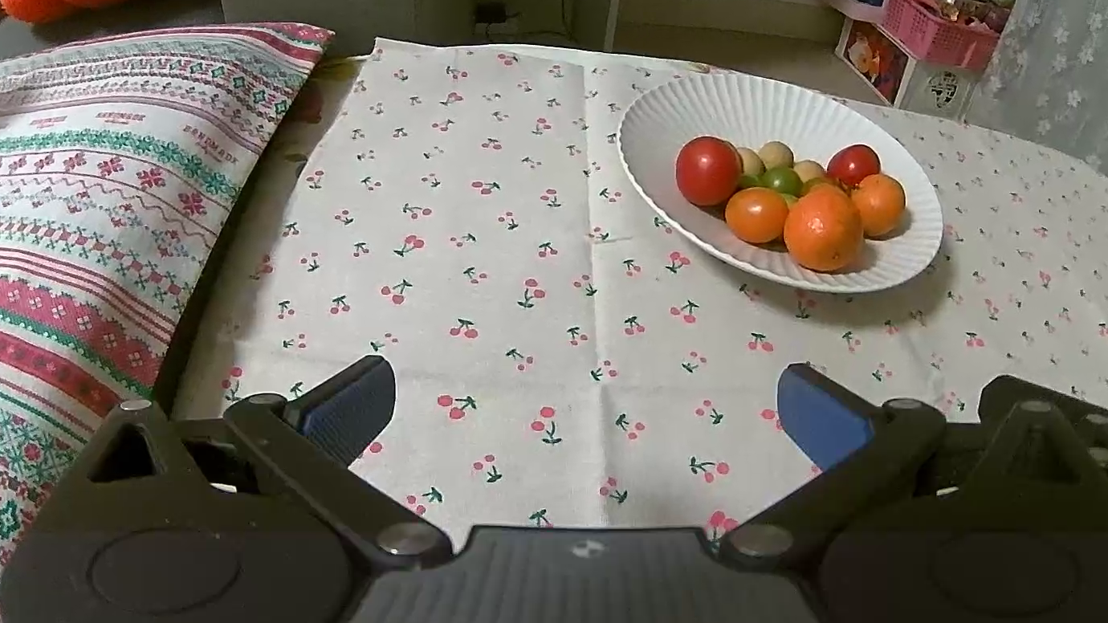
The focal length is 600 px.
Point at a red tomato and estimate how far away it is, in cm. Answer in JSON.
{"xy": [709, 165], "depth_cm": 32.1}
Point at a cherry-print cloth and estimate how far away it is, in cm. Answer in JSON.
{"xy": [454, 223], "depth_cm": 34.4}
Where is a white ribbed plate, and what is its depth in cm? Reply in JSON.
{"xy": [745, 111], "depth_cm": 41.7}
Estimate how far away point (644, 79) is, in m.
0.484
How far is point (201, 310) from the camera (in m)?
0.271
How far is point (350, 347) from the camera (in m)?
0.272
